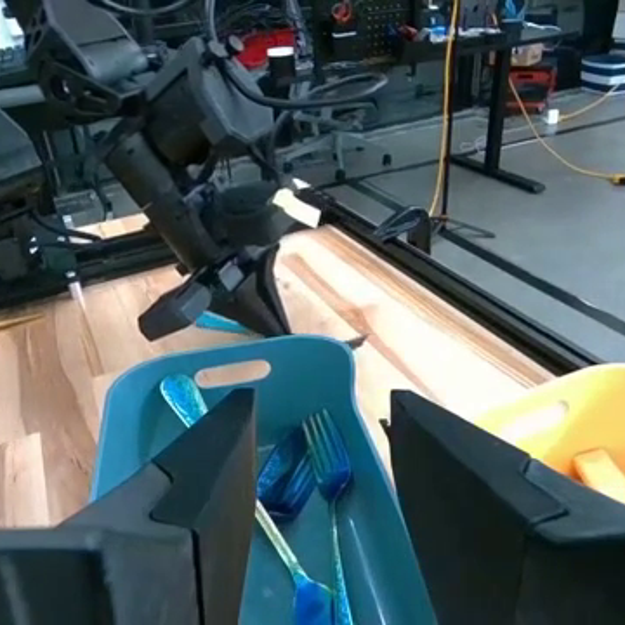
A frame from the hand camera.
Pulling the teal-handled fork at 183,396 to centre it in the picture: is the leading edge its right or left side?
right
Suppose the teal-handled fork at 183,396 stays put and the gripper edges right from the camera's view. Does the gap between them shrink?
no
